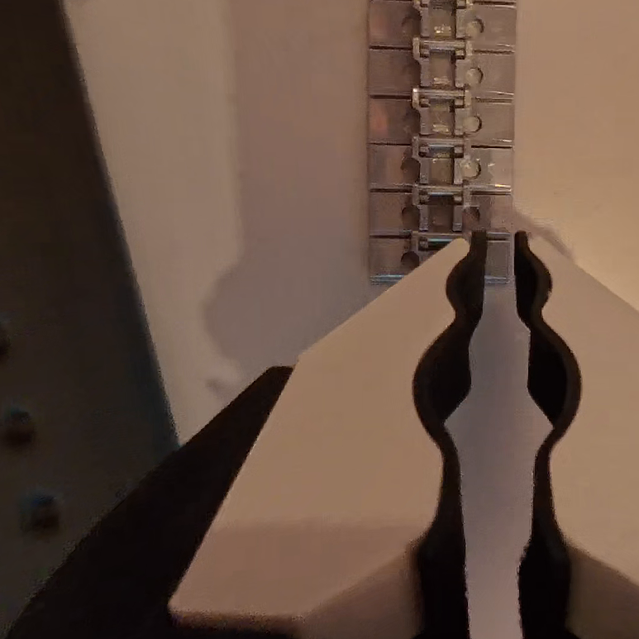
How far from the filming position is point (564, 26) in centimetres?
16.4

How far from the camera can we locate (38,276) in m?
0.18

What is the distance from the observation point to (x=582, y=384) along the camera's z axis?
8.5 centimetres

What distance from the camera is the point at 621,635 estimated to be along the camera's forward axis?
64mm

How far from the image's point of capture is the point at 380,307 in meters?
0.11

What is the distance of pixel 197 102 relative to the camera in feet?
0.61

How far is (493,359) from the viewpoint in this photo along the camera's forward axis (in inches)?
7.13

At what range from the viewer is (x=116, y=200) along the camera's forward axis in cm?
19.5

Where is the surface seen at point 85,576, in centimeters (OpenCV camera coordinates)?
(-2.2, 2.6, 7.6)

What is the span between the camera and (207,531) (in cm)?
7.7

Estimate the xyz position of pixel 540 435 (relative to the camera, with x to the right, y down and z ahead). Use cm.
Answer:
(6.3, 3.3, 18.1)
